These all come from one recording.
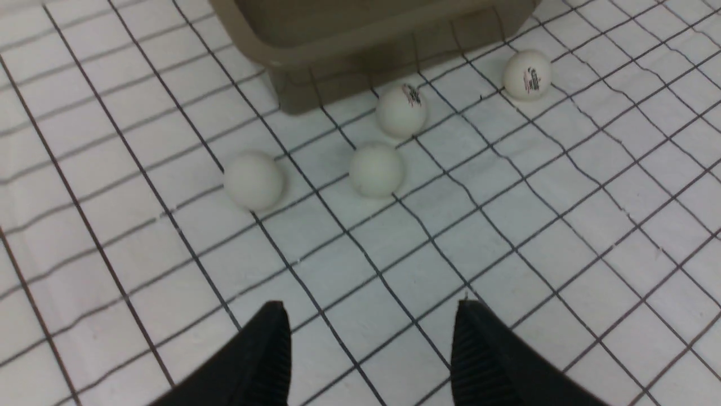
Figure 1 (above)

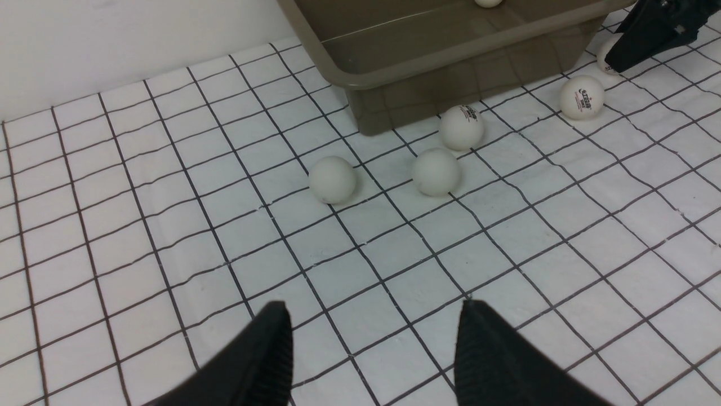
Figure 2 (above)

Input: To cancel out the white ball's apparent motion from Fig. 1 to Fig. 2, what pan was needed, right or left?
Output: right
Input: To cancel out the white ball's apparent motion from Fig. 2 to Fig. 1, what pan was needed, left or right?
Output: left
